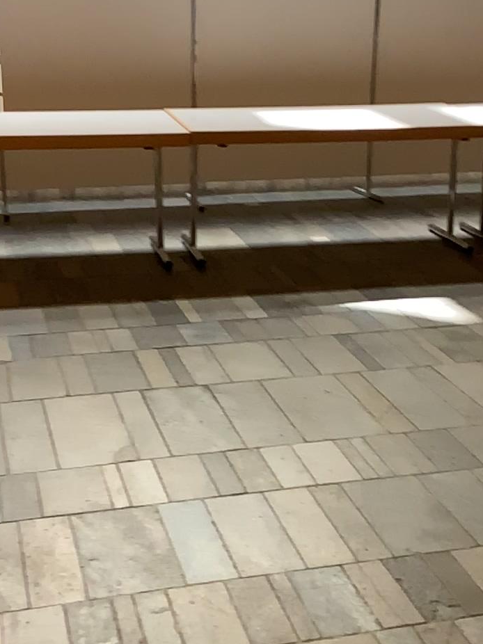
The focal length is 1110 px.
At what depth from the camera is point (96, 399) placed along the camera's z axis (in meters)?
4.01

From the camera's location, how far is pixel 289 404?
13.1ft

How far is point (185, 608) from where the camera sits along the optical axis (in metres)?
2.75

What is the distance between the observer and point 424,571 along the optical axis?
291 cm

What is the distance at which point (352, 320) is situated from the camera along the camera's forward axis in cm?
490

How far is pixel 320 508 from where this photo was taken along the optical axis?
325 centimetres

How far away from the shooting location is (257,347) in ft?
15.0

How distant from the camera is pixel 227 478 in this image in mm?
3438

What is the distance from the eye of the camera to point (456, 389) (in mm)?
4136
